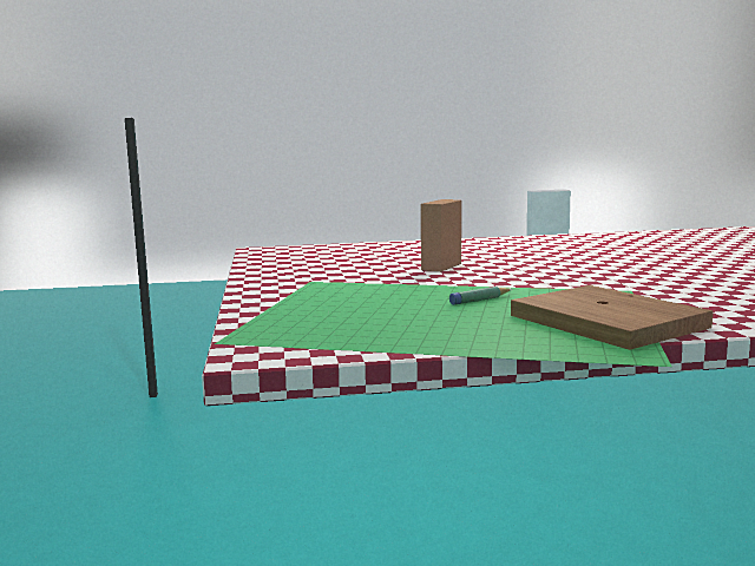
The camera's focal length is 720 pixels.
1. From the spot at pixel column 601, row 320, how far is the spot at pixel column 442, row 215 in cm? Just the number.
38
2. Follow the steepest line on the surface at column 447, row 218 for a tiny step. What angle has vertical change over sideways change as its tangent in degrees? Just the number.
90
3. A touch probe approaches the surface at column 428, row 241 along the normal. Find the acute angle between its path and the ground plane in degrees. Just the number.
0
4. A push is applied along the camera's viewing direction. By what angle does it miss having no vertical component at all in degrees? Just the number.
12
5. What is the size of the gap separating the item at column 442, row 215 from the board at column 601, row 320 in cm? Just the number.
24
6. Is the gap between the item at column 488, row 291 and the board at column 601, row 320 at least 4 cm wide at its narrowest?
yep
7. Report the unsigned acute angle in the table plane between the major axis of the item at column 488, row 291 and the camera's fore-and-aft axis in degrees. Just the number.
59
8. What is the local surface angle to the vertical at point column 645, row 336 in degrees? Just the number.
0
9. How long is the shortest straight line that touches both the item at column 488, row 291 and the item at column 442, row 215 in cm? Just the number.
17
